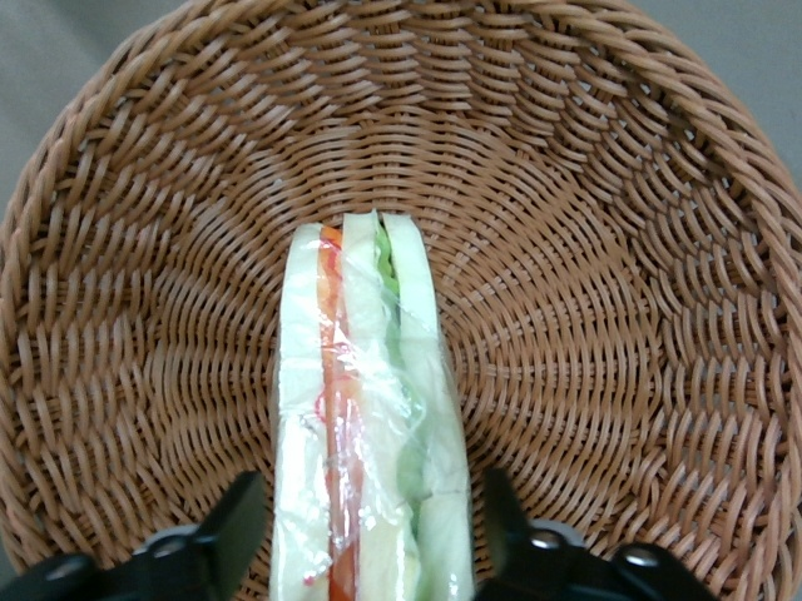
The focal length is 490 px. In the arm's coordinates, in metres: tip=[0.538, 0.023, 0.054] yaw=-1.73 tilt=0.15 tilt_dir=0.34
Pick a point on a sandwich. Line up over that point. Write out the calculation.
Sandwich: at (370, 413)
Going straight down, the gripper lands at: (368, 463)
Error right in the image ≈ 0.006 m
Error up in the image ≈ 0.026 m
Image right, in the arm's axes = (cos(yaw), sin(yaw)) = (cos(-1.73), sin(-1.73)) = (-0.159, -0.987)
Image up, in the arm's axes = (-sin(yaw), cos(yaw)) = (0.987, -0.159)
Move = error right × image right + error up × image up = 0.006 × (-0.159, -0.987) + 0.026 × (0.987, -0.159) = (0.025, -0.010) m
New position = tip + move = (0.538, 0.023) + (0.025, -0.010) = (0.563, 0.013) m
Distance to move = √(0.025² + (-0.010)²) = 0.027 m
Lined up before the move (within 0.02 m)? 0.027 ≥ 0.02, so no
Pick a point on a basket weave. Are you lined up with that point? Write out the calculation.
Basket weave: at (602, 313)
Going straight down, the gripper lands at: (368, 463)
Error right in the image ≈ 0.090 m
Error up in the image ≈ 0.048 m
Image right, in the arm's axes = (cos(yaw), sin(yaw)) = (cos(-1.73), sin(-1.73)) = (-0.159, -0.987)
Image up, in the arm's axes = (-sin(yaw), cos(yaw)) = (0.987, -0.159)
Move = error right × image right + error up × image up = 0.090 × (-0.159, -0.987) + 0.048 × (0.987, -0.159) = (0.033, -0.096) m
New position = tip + move = (0.538, 0.023) + (0.033, -0.096) = (0.571, -0.073) m
Distance to move = √(0.033² + (-0.096)²) = 0.102 m
Lined up (within 0.02 m)? 0.102 ≥ 0.02, so no
